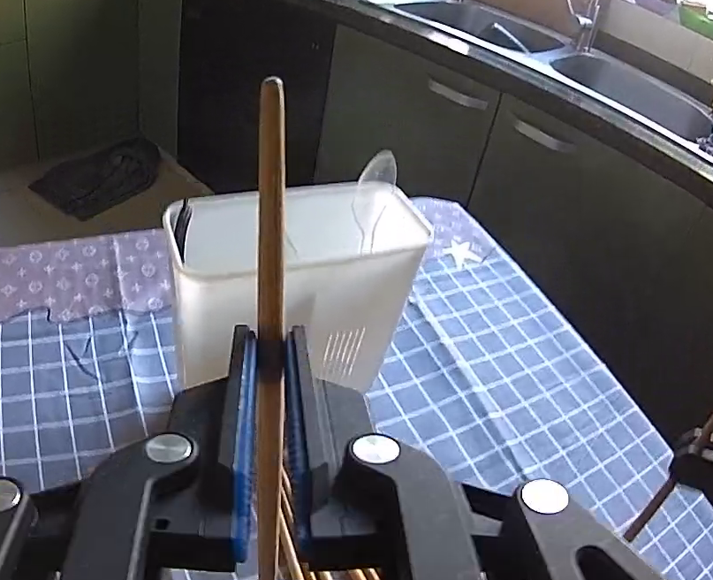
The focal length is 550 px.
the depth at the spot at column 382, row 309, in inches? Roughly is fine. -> 13
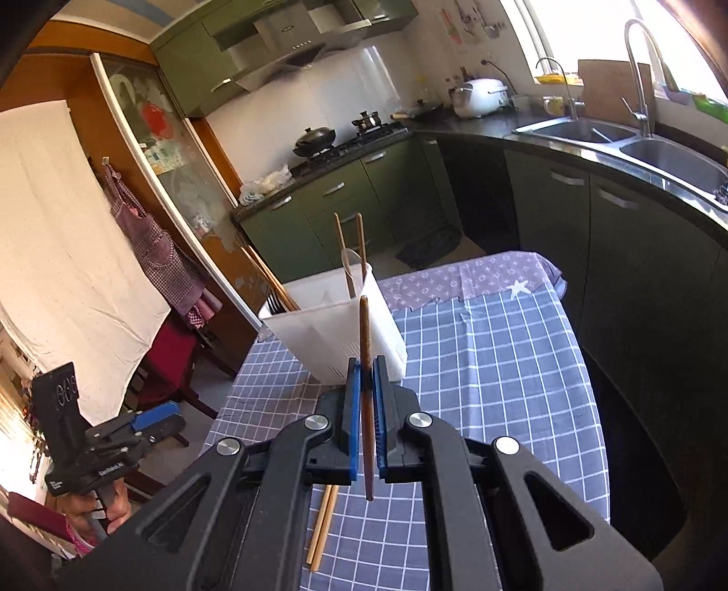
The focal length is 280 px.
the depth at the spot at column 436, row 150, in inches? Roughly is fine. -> 55
